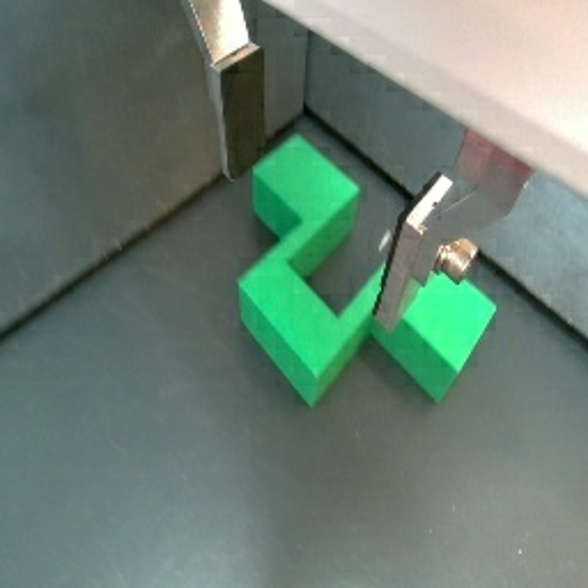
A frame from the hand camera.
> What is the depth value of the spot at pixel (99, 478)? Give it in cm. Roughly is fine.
About 18cm.
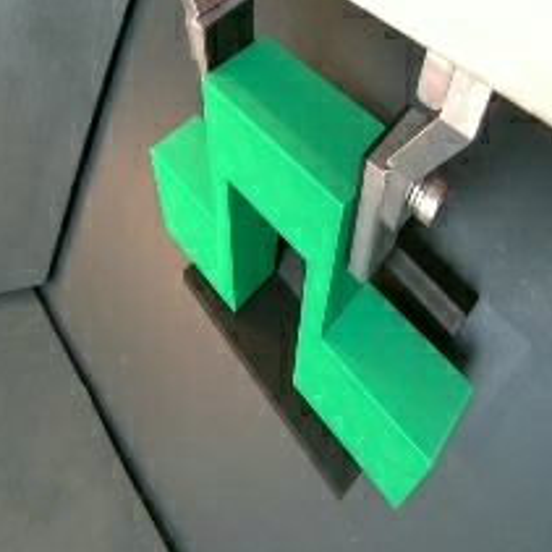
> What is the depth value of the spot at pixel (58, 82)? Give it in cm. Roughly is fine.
About 29cm.
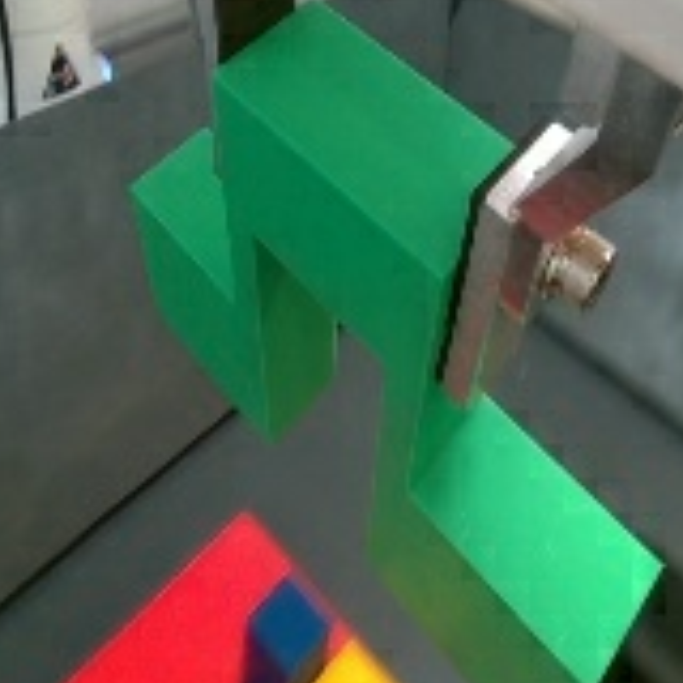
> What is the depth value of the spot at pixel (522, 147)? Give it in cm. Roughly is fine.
About 11cm.
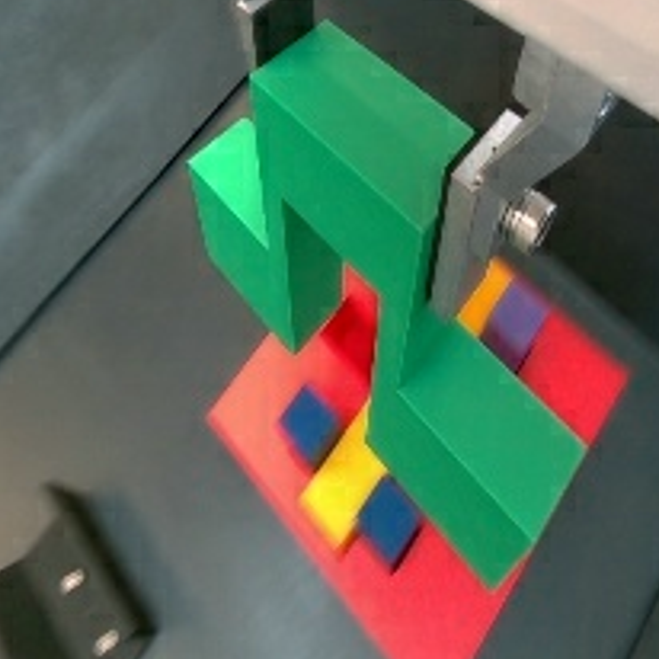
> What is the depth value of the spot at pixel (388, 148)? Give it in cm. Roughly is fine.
About 13cm.
